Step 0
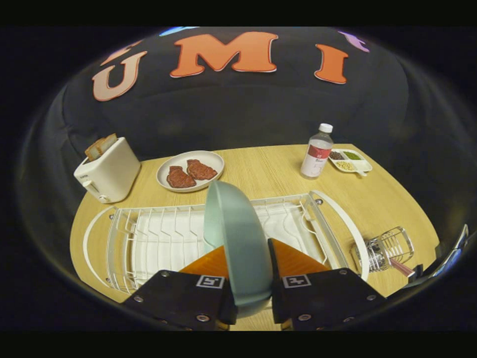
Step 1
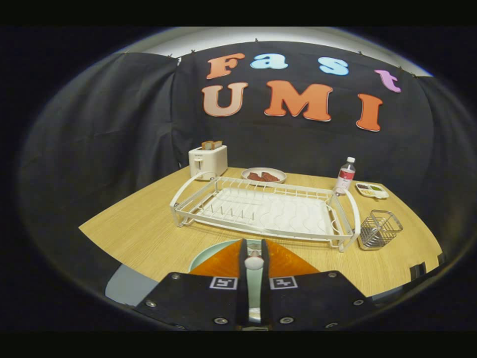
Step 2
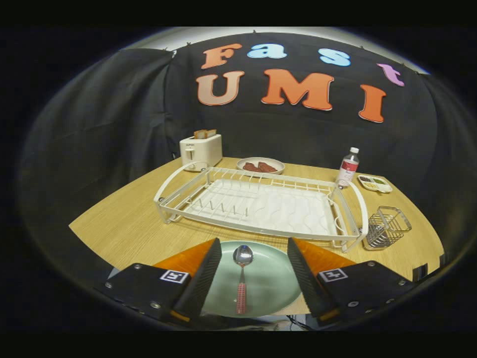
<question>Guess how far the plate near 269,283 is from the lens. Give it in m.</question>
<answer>The plate near 269,283 sits about 0.20m away.</answer>
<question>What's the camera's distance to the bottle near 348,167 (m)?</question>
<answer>Somewhere near 0.47m.</answer>
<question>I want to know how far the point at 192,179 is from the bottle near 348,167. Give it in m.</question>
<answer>That's roughly 0.50m.</answer>
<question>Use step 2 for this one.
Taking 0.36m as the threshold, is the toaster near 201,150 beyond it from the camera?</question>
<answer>yep</answer>
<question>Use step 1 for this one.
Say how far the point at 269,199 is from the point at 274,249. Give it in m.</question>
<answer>Around 0.43m.</answer>
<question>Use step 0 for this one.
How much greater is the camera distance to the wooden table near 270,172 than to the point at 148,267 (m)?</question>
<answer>It's 0.21m deeper.</answer>
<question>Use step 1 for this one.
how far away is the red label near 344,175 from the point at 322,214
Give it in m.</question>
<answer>Best guess: 0.22m.</answer>
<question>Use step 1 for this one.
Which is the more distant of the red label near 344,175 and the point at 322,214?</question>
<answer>That's the red label near 344,175.</answer>
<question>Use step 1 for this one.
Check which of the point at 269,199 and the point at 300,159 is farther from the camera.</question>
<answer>Farther: the point at 300,159</answer>
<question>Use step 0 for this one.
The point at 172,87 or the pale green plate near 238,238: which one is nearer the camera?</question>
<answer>Closer: the pale green plate near 238,238</answer>
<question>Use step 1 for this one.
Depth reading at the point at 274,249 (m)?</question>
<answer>It's 0.12m away.</answer>
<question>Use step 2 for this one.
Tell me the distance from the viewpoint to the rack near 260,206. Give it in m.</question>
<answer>Estimated at 0.42m.</answer>
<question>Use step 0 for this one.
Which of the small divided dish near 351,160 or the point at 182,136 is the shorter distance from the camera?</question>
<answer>The small divided dish near 351,160 is closer to the camera.</answer>
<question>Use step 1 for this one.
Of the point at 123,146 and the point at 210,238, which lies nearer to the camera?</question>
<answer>Closer: the point at 210,238</answer>
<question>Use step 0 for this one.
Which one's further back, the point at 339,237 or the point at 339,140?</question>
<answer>The point at 339,140 is deeper.</answer>
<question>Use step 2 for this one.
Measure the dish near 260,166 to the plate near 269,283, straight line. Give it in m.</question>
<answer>Somewhere around 0.57m.</answer>
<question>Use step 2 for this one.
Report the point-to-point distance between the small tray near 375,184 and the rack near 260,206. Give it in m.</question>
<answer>The distance is about 0.52m.</answer>
